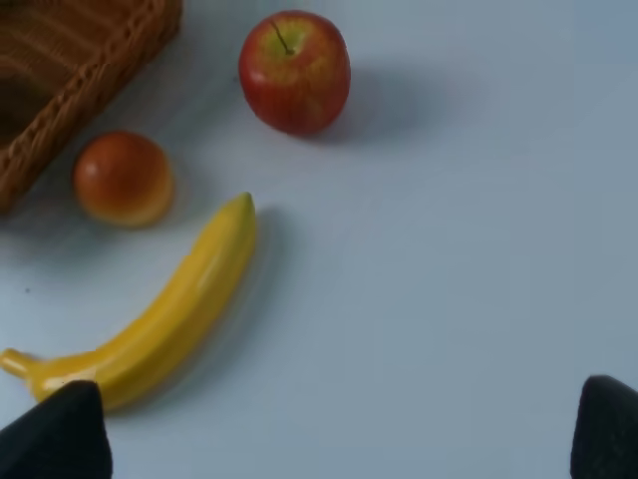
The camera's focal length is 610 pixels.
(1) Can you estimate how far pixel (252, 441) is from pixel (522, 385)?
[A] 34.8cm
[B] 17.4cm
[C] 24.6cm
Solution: [B]
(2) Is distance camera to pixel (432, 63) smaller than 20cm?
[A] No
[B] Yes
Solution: [A]
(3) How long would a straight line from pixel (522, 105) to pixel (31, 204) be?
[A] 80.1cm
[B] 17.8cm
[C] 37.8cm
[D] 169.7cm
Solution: [C]
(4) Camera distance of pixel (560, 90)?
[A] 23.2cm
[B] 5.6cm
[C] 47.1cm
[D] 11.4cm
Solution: [C]
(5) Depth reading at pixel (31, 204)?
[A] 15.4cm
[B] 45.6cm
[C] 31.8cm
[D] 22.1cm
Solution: [B]
